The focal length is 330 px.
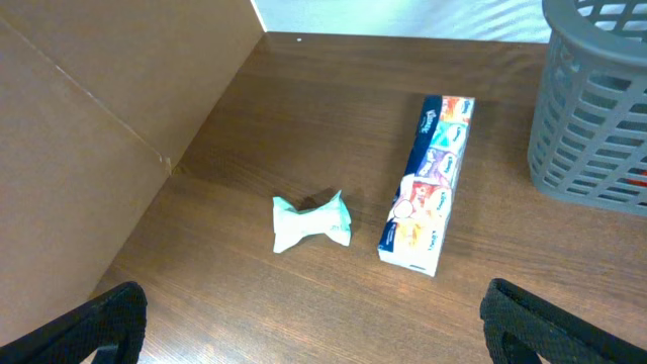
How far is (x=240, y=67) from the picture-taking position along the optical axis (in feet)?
2.519

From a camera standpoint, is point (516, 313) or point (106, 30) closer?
point (516, 313)

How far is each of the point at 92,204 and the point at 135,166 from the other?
0.310 ft

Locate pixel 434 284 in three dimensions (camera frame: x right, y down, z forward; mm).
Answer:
(143, 132, 428)

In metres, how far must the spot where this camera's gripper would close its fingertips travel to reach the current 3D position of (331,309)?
0.377

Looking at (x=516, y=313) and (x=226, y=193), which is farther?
(x=226, y=193)

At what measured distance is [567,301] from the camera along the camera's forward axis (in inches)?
14.95

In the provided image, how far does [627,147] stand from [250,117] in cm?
58.1

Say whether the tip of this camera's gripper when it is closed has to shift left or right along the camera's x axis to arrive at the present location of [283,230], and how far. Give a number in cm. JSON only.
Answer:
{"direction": "left", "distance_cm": 5.9}

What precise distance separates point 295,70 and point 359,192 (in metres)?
0.343

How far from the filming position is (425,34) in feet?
2.149

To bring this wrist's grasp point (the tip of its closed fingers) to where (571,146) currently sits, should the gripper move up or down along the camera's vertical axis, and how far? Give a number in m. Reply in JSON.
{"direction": "up", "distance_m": 0.071}

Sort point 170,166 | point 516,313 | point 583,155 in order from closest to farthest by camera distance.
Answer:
point 516,313 < point 583,155 < point 170,166

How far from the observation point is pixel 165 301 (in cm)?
51.8

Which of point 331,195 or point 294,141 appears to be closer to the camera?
point 331,195

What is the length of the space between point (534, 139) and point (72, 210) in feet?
2.168

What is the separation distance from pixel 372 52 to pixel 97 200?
1.895 ft

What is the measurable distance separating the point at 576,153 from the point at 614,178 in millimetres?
53

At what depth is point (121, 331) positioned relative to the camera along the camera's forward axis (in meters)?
0.073

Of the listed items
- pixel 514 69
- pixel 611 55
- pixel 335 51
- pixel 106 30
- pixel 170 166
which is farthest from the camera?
pixel 335 51

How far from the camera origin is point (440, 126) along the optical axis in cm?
47.3

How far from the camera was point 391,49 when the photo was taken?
26.23 inches

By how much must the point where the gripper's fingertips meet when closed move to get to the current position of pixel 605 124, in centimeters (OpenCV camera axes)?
(23.8, -8.3, 17.9)

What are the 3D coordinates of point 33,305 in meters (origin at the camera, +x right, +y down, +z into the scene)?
(-0.433, 0.183, 0.485)

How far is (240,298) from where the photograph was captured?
1.603 ft

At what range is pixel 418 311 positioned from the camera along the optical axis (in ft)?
1.366

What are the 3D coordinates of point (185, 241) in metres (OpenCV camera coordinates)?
(-0.240, 0.100, 0.565)
